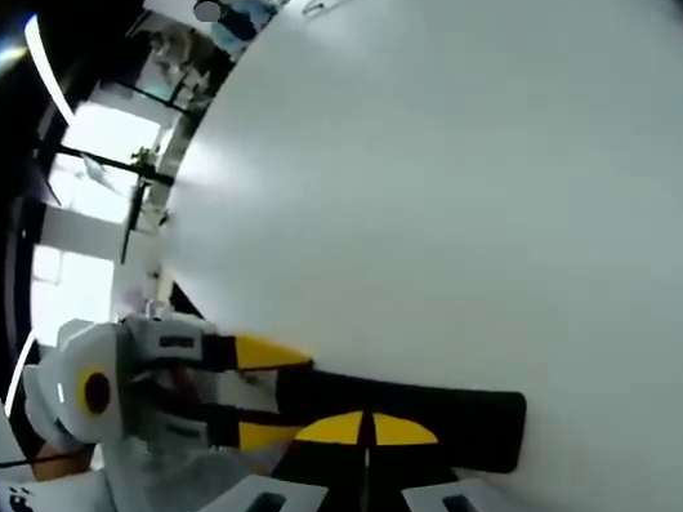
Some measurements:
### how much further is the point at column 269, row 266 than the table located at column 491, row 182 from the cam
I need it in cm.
10.6

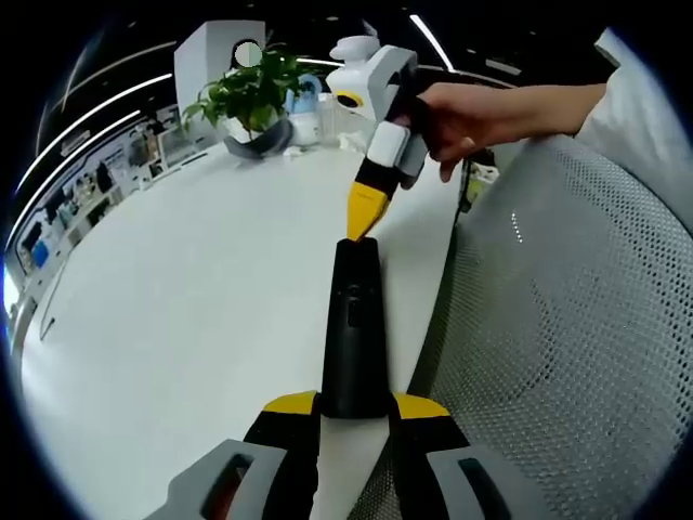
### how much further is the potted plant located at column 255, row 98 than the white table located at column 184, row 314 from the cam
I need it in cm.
23.0

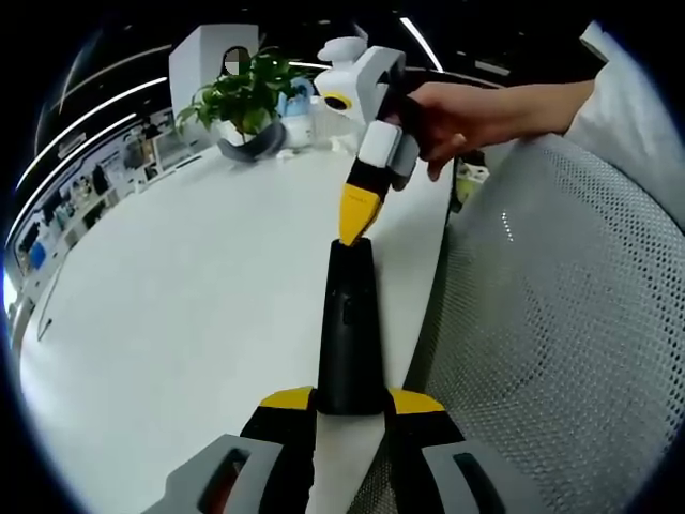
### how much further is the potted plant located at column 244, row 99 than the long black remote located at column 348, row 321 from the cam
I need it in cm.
24.7

